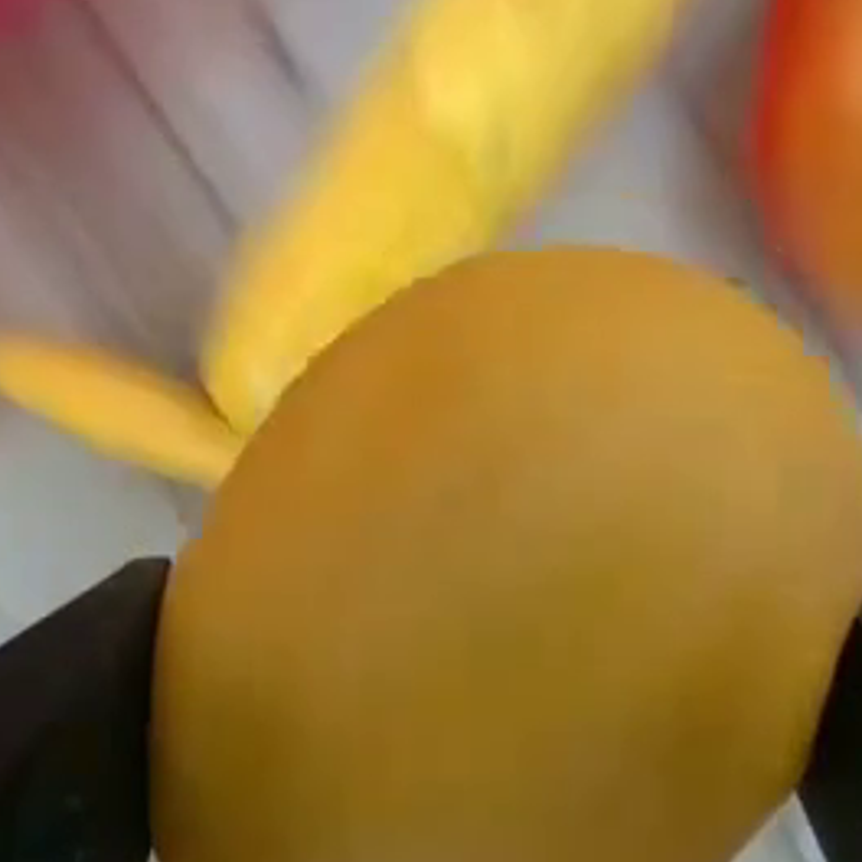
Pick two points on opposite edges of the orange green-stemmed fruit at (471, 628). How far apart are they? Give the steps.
Actual size ≈ 5.7 cm
Edge pixels: (161, 628), (847, 628)
Size in the image = 847 - 161 = 686 px
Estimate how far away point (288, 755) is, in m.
0.082
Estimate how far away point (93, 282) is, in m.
0.195
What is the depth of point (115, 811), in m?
0.085
